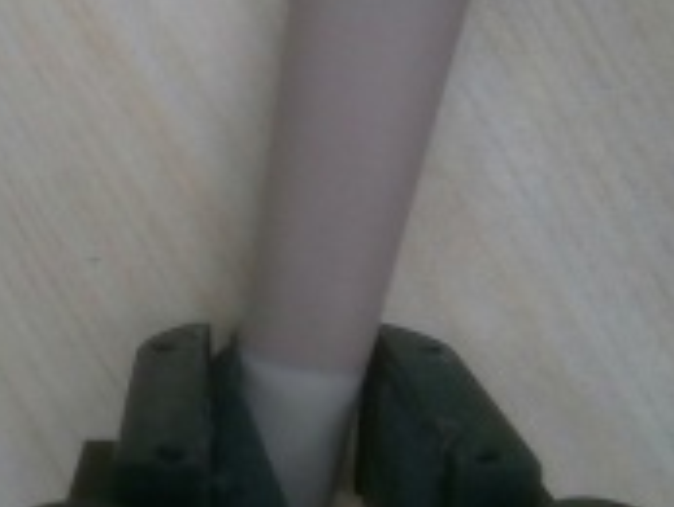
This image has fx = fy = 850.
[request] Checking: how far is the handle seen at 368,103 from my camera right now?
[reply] I'd say 7.8 cm.
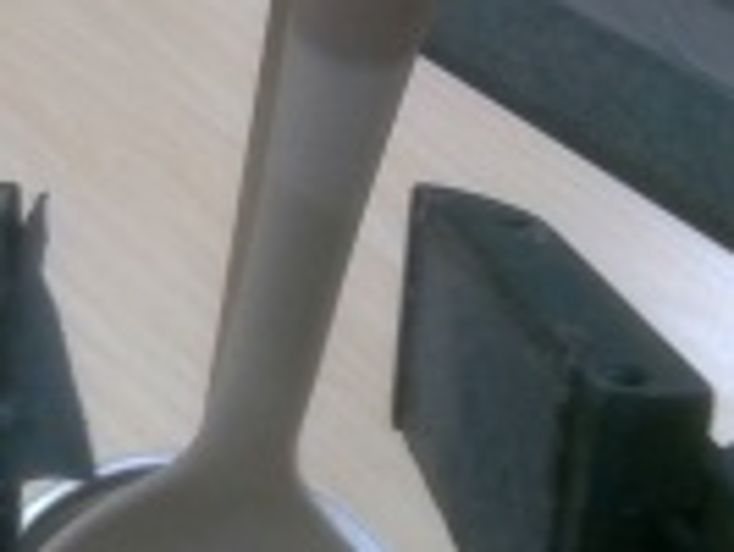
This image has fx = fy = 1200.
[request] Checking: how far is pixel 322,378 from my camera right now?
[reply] I'd say 44.6 cm.
